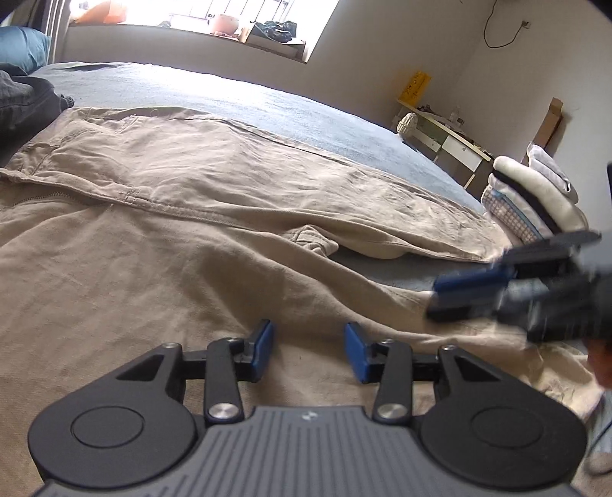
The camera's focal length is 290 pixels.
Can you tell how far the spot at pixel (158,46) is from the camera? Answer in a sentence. The spot at pixel (158,46) lies at roughly 940 millimetres from the camera.
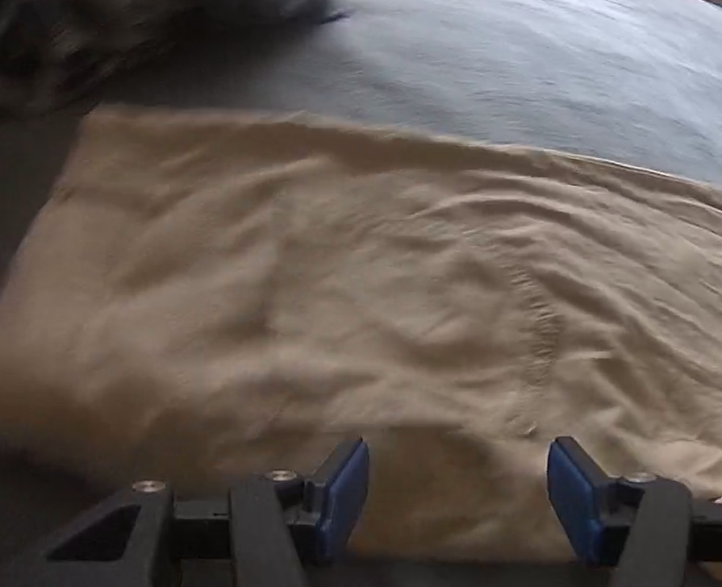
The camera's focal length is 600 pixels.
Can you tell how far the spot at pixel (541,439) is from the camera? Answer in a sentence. The spot at pixel (541,439) lies at roughly 211 millimetres from the camera.
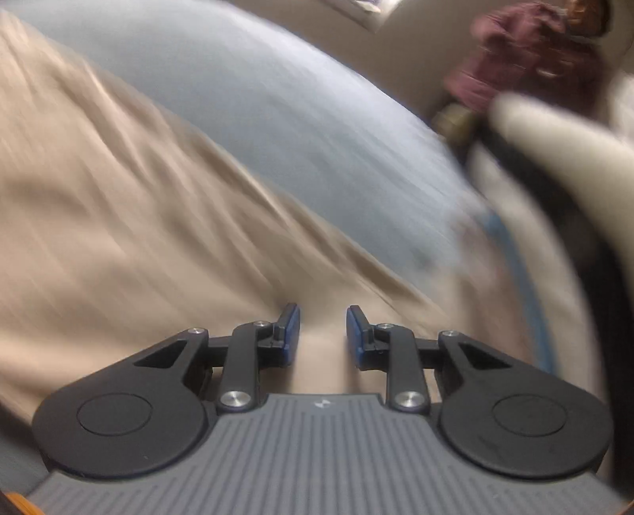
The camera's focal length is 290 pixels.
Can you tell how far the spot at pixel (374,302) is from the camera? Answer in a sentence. The spot at pixel (374,302) lies at roughly 151 millimetres from the camera.
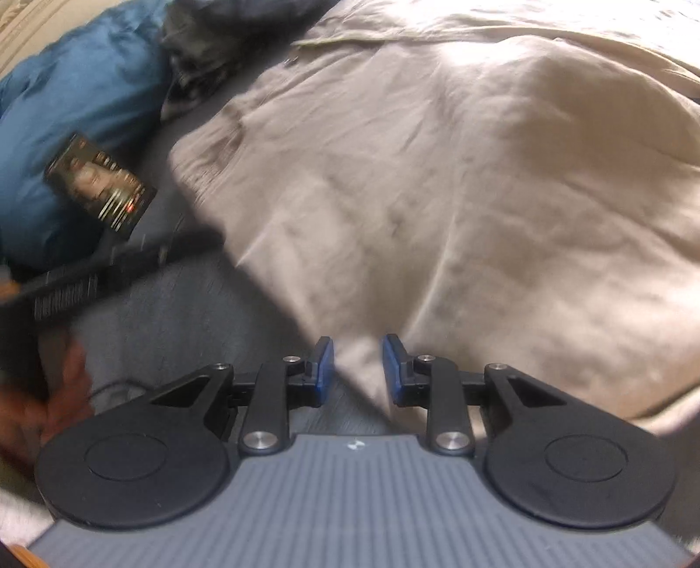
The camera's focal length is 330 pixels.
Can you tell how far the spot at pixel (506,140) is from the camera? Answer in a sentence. The spot at pixel (506,140) lies at roughly 132 millimetres from the camera.
